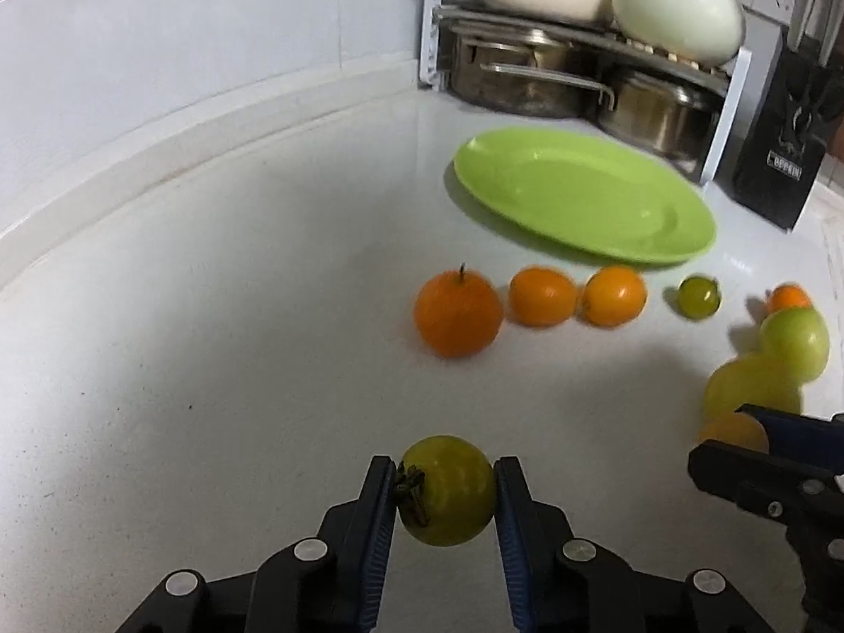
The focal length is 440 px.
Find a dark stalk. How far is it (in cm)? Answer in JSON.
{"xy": [413, 493], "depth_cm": 10.3}
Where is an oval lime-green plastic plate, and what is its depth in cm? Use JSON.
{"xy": [683, 221], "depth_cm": 30.0}
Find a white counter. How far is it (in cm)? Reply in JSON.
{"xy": [166, 317], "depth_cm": 21.4}
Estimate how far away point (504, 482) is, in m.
0.11
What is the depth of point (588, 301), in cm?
21.7
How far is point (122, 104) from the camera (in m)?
0.26
